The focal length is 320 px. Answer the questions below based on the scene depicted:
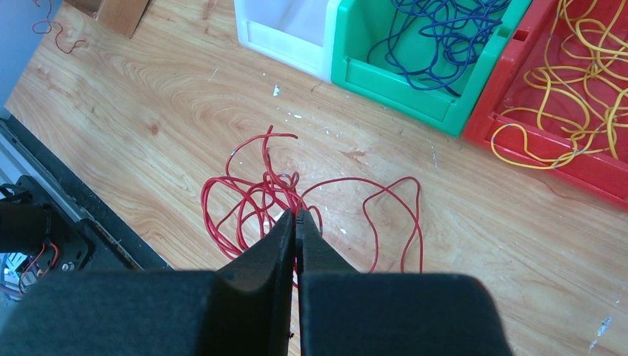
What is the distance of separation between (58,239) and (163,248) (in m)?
0.170

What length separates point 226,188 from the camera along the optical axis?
34.4 cm

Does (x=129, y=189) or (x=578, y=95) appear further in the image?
(x=129, y=189)

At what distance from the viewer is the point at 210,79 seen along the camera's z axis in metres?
0.384

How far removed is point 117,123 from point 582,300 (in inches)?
20.61

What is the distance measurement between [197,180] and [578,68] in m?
0.363

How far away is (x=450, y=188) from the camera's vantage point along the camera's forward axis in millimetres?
264

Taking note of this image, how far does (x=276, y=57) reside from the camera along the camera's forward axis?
1.042 ft

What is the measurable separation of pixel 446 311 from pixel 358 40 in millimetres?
275

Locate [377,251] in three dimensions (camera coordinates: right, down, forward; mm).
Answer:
(57, 65, 275)

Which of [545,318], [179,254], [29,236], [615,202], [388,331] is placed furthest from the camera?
[29,236]

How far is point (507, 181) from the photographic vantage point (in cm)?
25.0

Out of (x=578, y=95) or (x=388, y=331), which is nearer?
(x=388, y=331)

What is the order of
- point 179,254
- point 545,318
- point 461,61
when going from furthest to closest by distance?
1. point 179,254
2. point 461,61
3. point 545,318

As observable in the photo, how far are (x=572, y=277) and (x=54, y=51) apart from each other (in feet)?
2.402

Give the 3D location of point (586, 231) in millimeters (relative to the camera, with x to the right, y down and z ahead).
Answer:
(198, 39, 226)

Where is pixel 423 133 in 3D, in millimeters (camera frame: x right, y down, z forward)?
(100, -37, 281)

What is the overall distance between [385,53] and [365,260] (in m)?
0.191

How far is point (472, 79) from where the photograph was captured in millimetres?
212

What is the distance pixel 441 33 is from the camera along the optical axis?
11.27 inches

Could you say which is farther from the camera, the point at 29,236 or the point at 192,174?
the point at 29,236

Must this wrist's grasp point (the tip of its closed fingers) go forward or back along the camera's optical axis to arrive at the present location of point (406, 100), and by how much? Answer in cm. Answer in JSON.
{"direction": "forward", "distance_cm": 10.3}

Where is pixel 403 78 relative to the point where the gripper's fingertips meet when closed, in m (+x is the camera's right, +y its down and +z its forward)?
(0.078, -0.096, 0.100)

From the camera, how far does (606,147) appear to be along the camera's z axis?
200 millimetres

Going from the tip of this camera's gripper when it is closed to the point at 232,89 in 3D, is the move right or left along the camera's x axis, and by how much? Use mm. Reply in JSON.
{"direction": "left", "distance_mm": 85}

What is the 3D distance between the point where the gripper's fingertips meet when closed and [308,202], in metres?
0.158

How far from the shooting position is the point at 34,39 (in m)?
0.568
